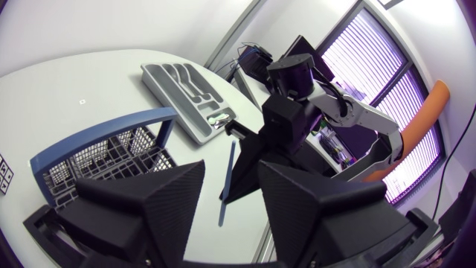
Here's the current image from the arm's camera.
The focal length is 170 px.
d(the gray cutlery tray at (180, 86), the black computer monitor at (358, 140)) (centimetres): 193.5
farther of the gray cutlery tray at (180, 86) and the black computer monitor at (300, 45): black computer monitor
